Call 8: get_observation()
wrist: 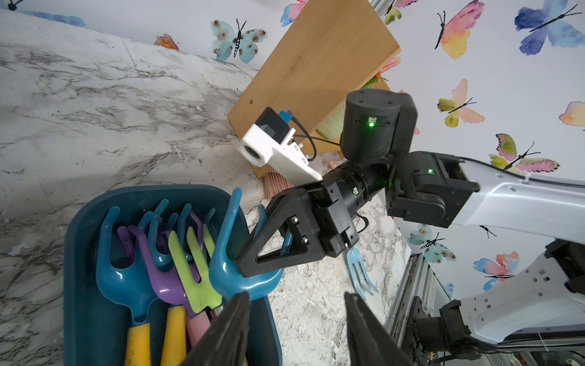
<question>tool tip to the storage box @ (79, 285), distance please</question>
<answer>Something like 198mm.</answer>
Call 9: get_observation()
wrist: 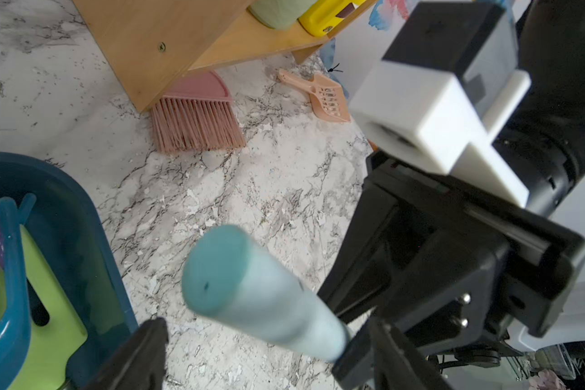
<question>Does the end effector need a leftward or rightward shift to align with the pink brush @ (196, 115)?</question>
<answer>Left, judging by the image.</answer>
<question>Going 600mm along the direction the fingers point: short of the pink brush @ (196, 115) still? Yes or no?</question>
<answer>No</answer>
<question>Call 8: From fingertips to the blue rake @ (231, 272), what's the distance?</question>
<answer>Estimated at 92mm.</answer>
